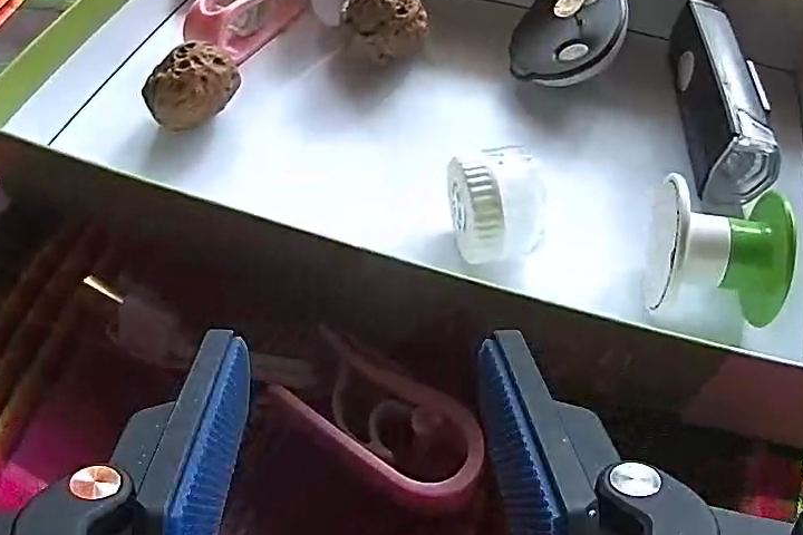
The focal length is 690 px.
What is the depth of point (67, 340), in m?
0.167
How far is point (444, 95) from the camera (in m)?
0.217
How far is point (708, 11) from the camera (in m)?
0.196
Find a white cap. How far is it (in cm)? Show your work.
Pixel: (494, 192)
Endpoints: (490, 149), (505, 259)
Size in pixels = √((505 - 490)² + (259 - 149)²) = 111 px
Real size ≈ 2.6 cm
Depth = focal length × real size / size in pixels = 690 × 2.6 / 111 = 16.2 cm
